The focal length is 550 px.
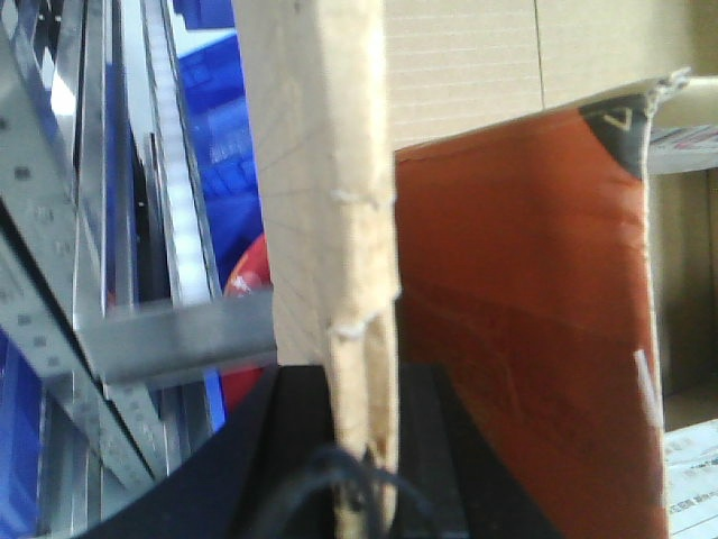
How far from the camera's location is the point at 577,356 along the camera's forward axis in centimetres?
13.0

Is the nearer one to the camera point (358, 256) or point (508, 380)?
point (358, 256)

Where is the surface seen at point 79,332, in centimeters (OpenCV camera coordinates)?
(-20.2, 6.7, 42.2)

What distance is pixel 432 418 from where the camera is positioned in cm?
8.5

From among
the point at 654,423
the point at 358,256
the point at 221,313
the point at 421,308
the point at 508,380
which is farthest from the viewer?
the point at 221,313

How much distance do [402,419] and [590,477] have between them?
0.076 metres

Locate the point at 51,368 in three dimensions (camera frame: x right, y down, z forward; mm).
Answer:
(-278, 117, 527)

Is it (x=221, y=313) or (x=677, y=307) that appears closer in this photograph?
(x=677, y=307)

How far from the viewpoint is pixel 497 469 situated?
75mm

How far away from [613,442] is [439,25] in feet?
0.719

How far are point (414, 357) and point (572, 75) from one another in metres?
0.177

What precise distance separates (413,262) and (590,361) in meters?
0.104

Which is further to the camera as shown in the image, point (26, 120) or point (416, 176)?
point (26, 120)

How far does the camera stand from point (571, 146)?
117 mm

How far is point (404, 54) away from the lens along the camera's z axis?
273 mm

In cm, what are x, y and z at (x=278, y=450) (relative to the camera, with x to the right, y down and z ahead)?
(-1.0, 3.1, 8.3)

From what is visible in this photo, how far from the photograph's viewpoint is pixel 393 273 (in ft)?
0.257

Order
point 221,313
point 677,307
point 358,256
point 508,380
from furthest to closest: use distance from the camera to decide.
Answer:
point 221,313, point 677,307, point 508,380, point 358,256

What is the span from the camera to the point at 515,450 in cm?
17.0

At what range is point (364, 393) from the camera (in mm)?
79

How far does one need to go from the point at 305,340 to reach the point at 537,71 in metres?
0.233

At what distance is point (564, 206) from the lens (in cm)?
12.3

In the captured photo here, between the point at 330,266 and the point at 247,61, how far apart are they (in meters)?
0.101
